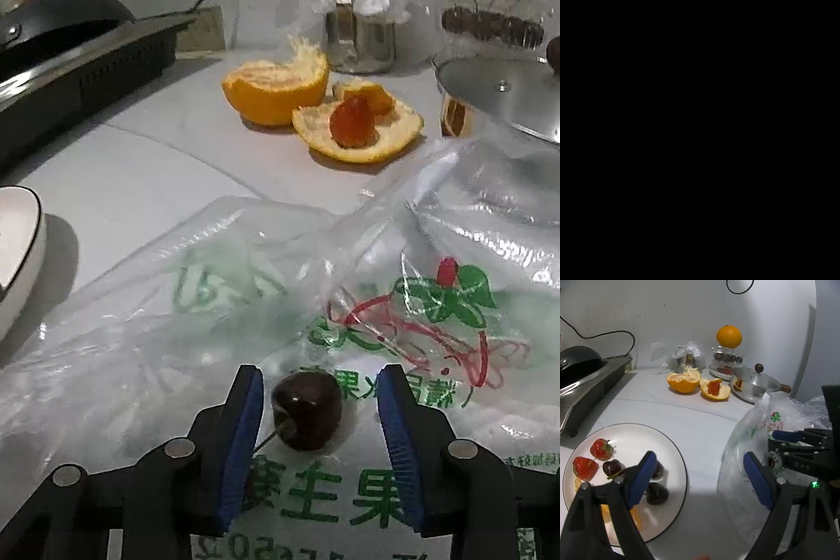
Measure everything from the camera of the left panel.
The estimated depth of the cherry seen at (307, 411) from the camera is 4.8 in.
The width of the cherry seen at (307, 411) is 0.9 in.
